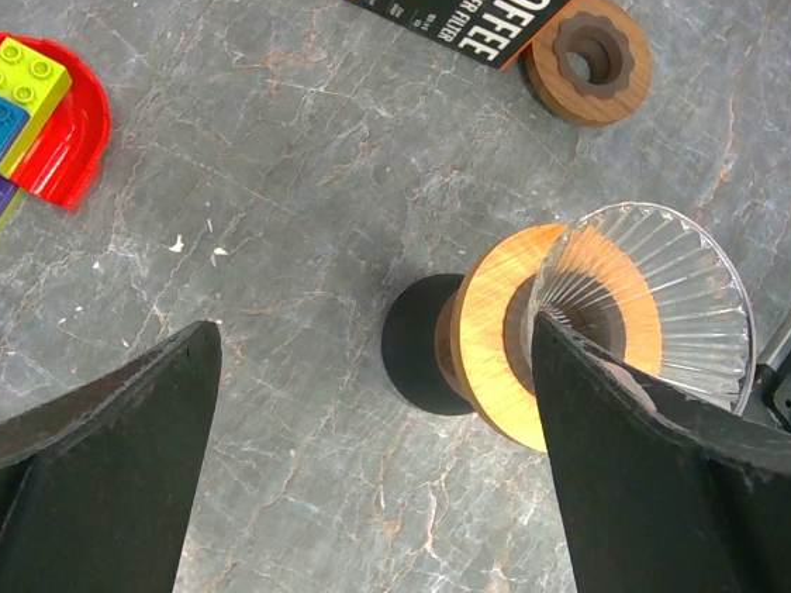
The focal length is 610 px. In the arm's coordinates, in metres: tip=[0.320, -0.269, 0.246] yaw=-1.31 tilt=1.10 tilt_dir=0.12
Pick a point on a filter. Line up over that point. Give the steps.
Filter: at (638, 282)
Where the gripper would land: (280, 361)
Offset right in the picture ≈ 0.137 m
Offset up in the picture ≈ 0.029 m
Picture right, in the arm's axes = (cos(yaw), sin(yaw)) = (cos(-1.31), sin(-1.31)) = (0.258, -0.966)
Picture up, in the arm's axes = (-sin(yaw), cos(yaw)) = (0.966, 0.258)
Move = offset right × picture right + offset up × picture up = 0.137 × (0.258, -0.966) + 0.029 × (0.966, 0.258) = (0.063, -0.125) m
Target = tip + move = (0.320, -0.269) + (0.063, -0.125) = (0.383, -0.394) m
Length of the move = √(0.063² + (-0.125)²) = 0.140 m
Lined up to begin with (within 0.02 m)? 0.140 ≥ 0.02, so no
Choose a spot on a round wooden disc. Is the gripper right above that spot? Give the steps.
Round wooden disc: at (593, 110)
Where the gripper would land: (280, 361)
Offset right in the picture ≈ 0.213 m
Offset up in the picture ≈ 0.175 m
Picture right, in the arm's axes = (cos(yaw), sin(yaw)) = (cos(-1.31), sin(-1.31)) = (0.258, -0.966)
Picture up, in the arm's axes = (-sin(yaw), cos(yaw)) = (0.966, 0.258)
Move = offset right × picture right + offset up × picture up = 0.213 × (0.258, -0.966) + 0.175 × (0.966, 0.258) = (0.224, -0.161) m
Target = tip + move = (0.320, -0.269) + (0.224, -0.161) = (0.544, -0.430) m
Length of the move = √(0.224² + (-0.161)²) = 0.276 m
Lined up (within 0.02 m)? 0.276 ≥ 0.02, so no
